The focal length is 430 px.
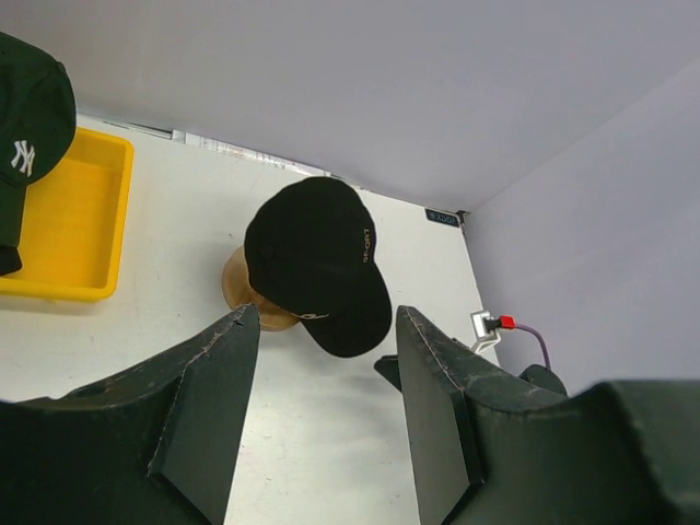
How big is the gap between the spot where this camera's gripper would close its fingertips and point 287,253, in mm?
380

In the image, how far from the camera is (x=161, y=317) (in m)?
0.60

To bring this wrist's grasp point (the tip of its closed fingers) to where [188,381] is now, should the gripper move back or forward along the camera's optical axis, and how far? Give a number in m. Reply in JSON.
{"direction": "back", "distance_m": 0.066}

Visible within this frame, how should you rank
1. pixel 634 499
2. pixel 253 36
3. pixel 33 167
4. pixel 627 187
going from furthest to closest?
pixel 627 187 → pixel 253 36 → pixel 33 167 → pixel 634 499

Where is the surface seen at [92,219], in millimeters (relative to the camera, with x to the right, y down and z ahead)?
(-353, -67, 604)

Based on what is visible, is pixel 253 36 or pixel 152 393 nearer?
pixel 152 393

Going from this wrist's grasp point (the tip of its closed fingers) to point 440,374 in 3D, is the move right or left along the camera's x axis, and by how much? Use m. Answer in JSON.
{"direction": "right", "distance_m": 0.025}

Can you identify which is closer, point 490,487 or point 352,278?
point 490,487

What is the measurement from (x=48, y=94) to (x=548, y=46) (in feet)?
2.34

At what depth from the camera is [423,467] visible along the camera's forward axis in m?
0.10

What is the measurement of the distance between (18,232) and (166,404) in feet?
1.85

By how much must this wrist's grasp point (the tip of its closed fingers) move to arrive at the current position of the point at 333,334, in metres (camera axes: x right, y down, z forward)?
(-0.008, 0.082, 0.482)

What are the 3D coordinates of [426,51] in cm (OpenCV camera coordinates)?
(13.1, -33.5, 66.5)

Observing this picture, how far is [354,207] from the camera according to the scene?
56.0cm

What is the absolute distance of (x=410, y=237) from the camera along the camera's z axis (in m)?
0.96

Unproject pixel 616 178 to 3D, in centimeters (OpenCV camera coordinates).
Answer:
(53.1, -17.0, 82.3)

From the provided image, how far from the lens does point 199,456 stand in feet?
0.29

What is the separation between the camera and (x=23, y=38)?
57.4 centimetres

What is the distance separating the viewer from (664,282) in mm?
733

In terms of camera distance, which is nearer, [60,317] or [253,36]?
[60,317]

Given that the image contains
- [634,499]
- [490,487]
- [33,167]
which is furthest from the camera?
[33,167]

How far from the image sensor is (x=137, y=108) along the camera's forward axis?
27.83 inches

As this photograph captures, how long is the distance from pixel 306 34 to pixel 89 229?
41.6 cm

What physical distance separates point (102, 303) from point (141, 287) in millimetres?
55

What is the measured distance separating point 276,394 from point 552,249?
2.148 ft

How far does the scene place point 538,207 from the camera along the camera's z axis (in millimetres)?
958

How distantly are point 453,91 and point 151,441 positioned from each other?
78.6 centimetres
